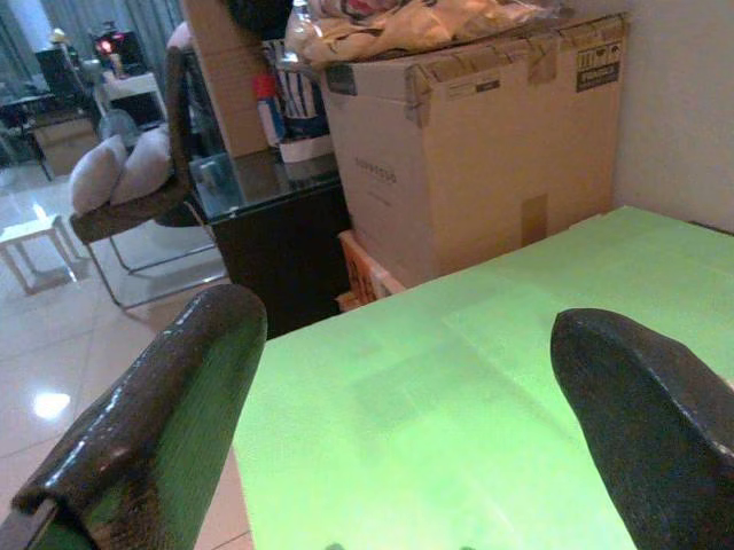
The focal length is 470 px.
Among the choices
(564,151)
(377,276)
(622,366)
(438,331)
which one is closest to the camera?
(622,366)

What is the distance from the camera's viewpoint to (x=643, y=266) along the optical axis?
54.0cm

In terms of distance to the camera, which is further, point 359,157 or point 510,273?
point 359,157

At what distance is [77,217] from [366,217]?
1.112 meters

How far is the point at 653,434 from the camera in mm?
71

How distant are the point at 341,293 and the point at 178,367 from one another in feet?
3.118

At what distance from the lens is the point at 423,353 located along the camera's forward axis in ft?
1.509

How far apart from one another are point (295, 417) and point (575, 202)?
50.4 centimetres

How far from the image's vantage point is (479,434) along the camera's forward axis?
14.37 inches

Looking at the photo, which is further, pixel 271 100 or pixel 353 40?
pixel 271 100

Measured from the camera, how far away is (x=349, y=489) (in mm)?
341

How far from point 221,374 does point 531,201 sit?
621 millimetres

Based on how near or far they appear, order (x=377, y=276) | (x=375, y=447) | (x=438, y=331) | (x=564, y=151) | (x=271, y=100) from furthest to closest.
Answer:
(x=271, y=100) > (x=377, y=276) > (x=564, y=151) > (x=438, y=331) > (x=375, y=447)

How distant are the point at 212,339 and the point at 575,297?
0.496 meters

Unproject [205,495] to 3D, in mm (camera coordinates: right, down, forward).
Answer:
(-28, 37, 77)

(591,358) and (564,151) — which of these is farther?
(564,151)

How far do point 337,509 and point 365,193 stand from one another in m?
0.540

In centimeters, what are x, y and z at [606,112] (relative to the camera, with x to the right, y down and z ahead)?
(31.8, -22.1, 63.1)

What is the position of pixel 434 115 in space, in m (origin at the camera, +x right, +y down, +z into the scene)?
(0.070, -0.181, 0.526)

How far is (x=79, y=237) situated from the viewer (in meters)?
1.457

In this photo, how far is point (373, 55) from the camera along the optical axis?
640 mm

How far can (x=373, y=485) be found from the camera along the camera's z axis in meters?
0.341

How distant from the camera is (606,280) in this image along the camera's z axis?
0.527 m
